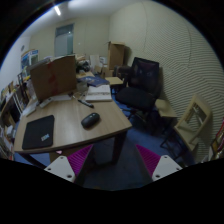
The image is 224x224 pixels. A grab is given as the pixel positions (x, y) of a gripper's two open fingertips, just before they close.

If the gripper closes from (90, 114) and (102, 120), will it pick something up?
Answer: Yes

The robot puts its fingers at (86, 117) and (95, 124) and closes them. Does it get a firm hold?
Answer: Yes

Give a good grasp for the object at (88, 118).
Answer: [[79, 120], [92, 128]]

